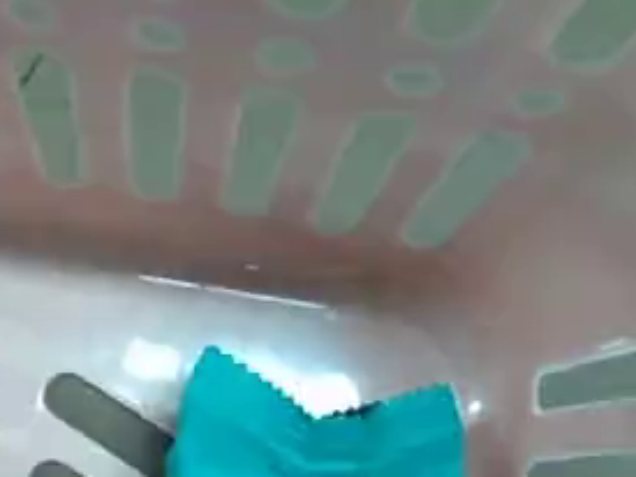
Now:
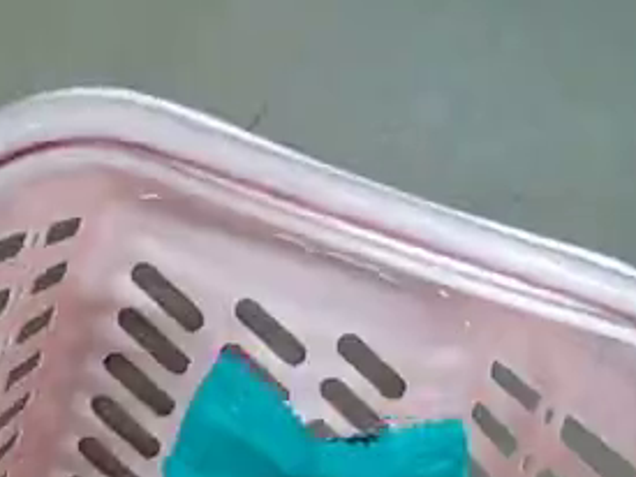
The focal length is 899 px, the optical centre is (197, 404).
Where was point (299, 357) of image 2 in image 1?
hidden
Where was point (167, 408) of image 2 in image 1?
out of view
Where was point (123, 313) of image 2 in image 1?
out of view
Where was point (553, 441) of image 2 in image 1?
out of view
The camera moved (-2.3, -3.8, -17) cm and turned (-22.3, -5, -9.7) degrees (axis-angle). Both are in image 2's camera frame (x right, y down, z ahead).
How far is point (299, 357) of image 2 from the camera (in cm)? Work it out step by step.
Same point in image 1: hidden, so can't triangulate
Depth by eye ≈ 34.3 cm
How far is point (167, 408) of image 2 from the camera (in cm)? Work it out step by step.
Same point in image 1: out of view, so can't triangulate
Depth by eye ≈ 35.3 cm
